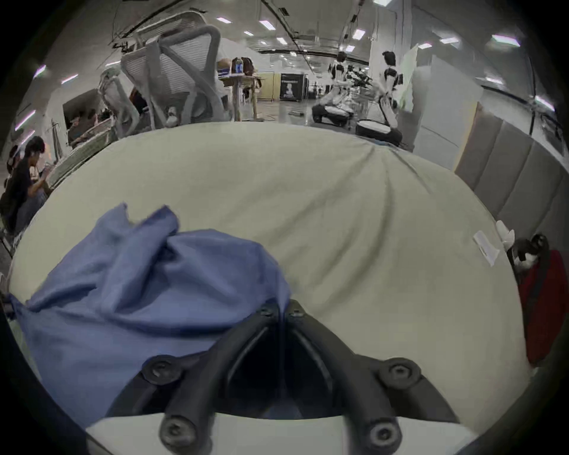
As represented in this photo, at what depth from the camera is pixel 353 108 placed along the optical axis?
2.56 meters

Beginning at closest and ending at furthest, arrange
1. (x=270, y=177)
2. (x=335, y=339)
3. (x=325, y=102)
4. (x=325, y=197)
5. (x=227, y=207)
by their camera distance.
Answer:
(x=335, y=339) → (x=227, y=207) → (x=325, y=197) → (x=270, y=177) → (x=325, y=102)

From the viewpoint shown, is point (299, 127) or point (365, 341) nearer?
point (365, 341)

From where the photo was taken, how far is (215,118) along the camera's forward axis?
732 millimetres

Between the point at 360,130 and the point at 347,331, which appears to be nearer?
the point at 347,331

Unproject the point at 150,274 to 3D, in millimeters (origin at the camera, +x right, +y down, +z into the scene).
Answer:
(-117, 41, 114)

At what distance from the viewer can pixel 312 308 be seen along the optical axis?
123 millimetres

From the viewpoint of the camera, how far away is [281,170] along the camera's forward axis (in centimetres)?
27.2

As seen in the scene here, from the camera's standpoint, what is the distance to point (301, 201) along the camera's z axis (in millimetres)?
216

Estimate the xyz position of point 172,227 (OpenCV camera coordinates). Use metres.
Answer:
(-0.108, -0.001, 0.139)

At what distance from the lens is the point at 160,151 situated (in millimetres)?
361

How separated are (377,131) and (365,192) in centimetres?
232.4

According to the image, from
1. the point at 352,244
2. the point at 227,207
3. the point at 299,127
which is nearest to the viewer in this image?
the point at 352,244

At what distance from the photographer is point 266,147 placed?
352 mm

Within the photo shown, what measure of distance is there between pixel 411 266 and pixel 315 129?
54.8cm

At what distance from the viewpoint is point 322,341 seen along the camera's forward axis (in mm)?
64

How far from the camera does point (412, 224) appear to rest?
20.0cm

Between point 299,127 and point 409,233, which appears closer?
point 409,233

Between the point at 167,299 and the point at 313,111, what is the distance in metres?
3.49

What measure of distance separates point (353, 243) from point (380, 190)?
5.78 inches

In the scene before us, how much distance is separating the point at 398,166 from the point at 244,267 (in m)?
0.44

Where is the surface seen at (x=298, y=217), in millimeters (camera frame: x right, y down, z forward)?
(16, -12, 194)
